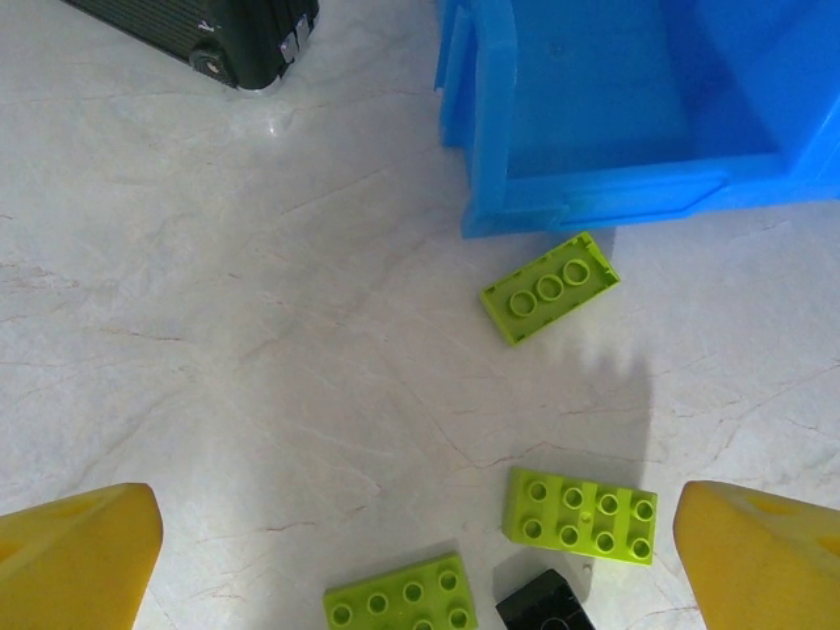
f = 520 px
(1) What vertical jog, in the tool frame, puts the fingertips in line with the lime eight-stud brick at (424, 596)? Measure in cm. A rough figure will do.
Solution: 14 centimetres down.
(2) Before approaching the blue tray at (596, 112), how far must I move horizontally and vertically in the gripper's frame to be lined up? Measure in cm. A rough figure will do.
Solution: 10 centimetres right and 5 centimetres up.
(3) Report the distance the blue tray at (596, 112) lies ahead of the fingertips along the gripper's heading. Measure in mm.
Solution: 236 millimetres.
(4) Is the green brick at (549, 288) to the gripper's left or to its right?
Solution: Right.
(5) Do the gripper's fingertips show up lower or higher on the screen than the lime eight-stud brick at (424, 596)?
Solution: Higher.
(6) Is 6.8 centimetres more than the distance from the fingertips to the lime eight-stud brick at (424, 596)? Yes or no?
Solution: No.
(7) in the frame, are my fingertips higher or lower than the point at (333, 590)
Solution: Higher.
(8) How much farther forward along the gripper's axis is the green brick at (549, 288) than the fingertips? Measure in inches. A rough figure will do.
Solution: 7 inches.
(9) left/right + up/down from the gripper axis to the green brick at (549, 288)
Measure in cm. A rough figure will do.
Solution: 7 centimetres right and 3 centimetres down.
